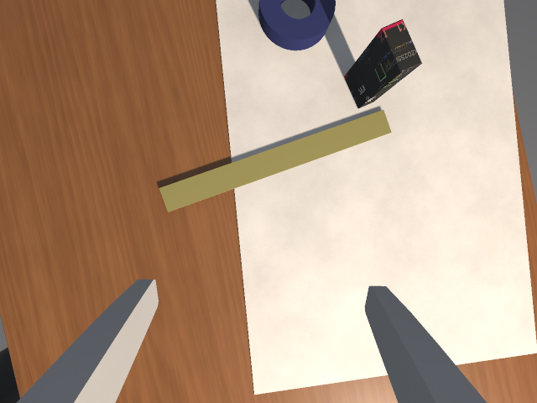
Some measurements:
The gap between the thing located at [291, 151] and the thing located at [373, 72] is 9 mm.
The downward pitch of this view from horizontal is 86 degrees.
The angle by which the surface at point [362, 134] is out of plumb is 90 degrees.
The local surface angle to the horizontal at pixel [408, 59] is 0 degrees.
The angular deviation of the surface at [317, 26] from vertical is 90 degrees.
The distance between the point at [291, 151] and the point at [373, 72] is 94 mm.
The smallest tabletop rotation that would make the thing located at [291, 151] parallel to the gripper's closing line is 22 degrees.
